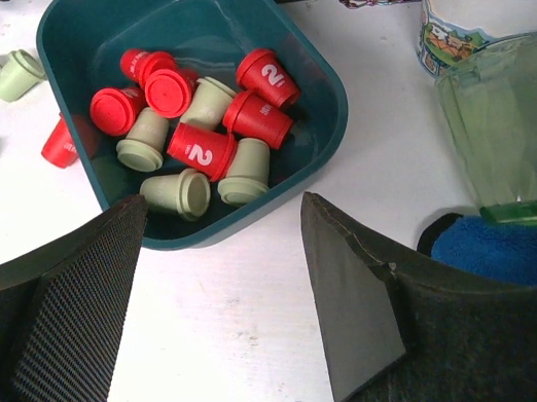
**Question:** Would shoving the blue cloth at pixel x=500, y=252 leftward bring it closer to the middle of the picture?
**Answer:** yes

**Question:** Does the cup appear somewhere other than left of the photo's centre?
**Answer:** no

